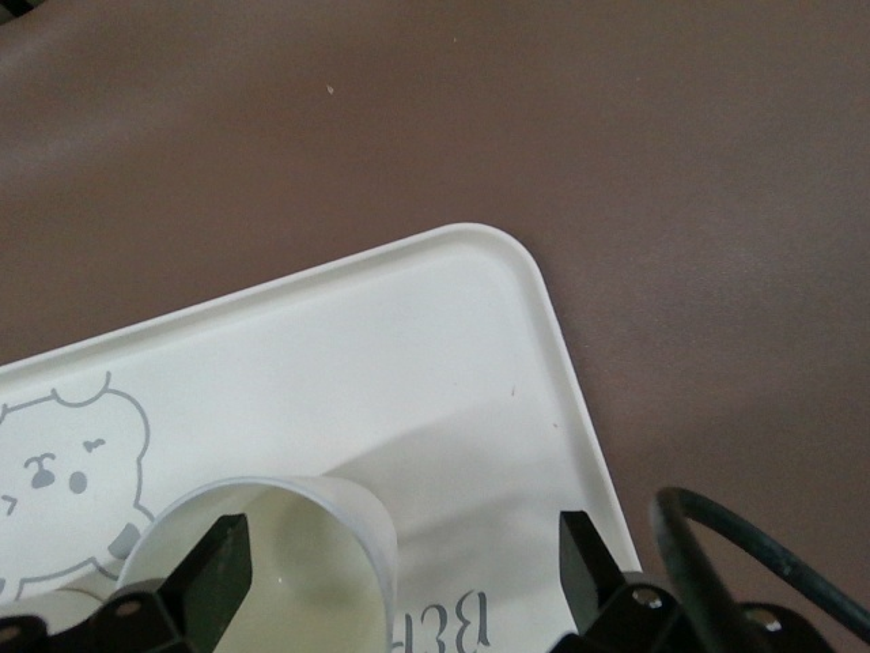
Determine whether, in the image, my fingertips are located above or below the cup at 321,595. Above
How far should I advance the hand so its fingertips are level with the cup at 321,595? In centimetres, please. About 4.5 cm
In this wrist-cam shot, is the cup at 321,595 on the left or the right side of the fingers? Left
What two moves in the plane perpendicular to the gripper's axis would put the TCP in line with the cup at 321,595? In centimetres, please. Left 3.7 cm; down 5.5 cm
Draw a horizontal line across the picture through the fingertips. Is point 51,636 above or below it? Below
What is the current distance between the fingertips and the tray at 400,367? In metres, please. About 0.078 m
